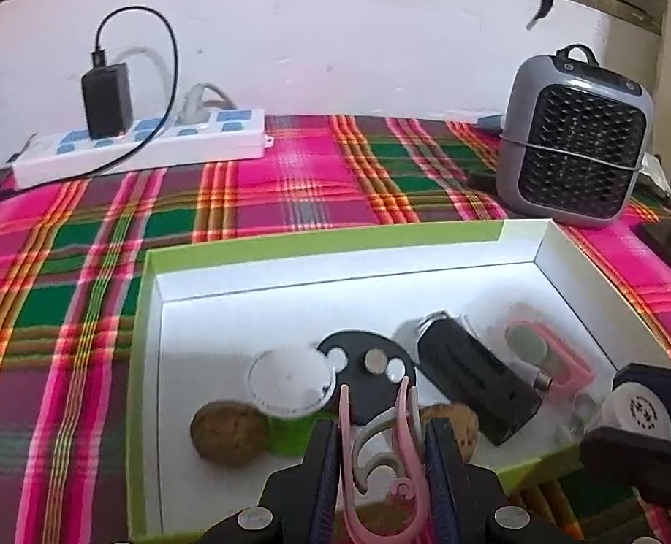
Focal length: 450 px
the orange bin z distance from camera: No orange bin in this image.
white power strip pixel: (146, 150)
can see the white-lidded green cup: 1.
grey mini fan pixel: (572, 142)
